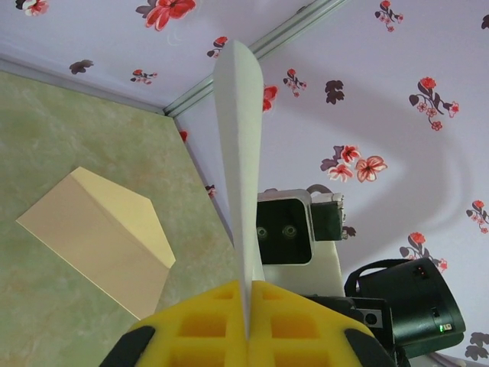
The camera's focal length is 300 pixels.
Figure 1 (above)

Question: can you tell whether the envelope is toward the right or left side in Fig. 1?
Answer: left

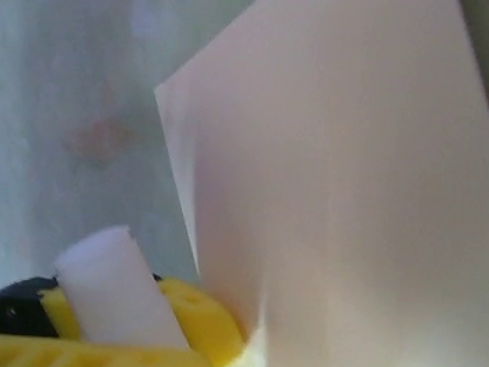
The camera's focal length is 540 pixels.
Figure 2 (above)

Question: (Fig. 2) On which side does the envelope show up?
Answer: right

